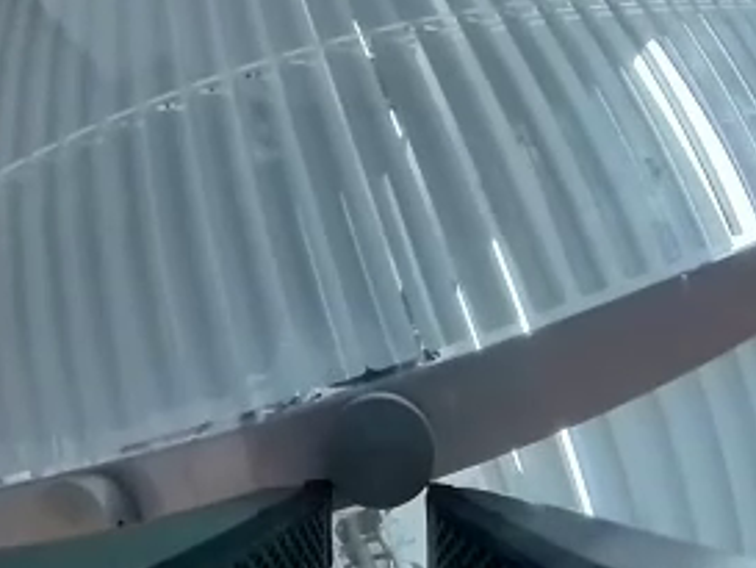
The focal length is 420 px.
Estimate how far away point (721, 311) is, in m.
0.125
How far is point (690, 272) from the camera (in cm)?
13.0
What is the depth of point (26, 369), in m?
0.144
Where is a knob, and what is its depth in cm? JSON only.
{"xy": [375, 447], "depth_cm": 10.9}
